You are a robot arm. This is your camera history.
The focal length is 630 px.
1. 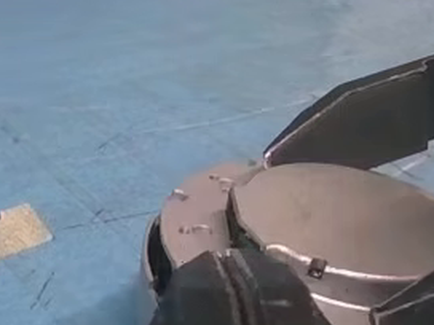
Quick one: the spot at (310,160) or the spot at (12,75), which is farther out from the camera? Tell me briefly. It's the spot at (12,75).
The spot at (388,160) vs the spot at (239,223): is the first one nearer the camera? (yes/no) no
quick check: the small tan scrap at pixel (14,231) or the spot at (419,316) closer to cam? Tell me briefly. The spot at (419,316) is closest.
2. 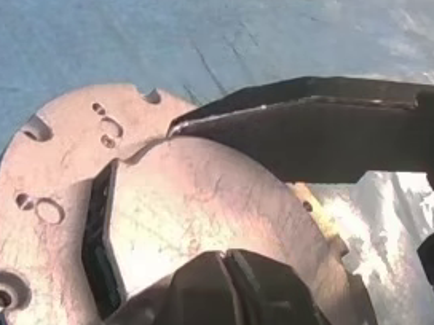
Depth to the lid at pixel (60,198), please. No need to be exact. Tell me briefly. It's 11 centimeters away.
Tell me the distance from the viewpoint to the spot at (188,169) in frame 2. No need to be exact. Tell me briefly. Around 12 centimeters.
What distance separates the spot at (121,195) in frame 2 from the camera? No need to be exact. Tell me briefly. The depth is 11 centimeters.
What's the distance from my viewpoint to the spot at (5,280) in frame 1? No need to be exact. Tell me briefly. Approximately 19 centimeters.
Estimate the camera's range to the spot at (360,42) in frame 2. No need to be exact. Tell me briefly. Roughly 36 centimeters from the viewpoint.
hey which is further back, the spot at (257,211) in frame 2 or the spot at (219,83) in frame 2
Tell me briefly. It would be the spot at (219,83) in frame 2.
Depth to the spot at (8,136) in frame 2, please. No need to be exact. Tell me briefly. Depth: 16 centimeters.
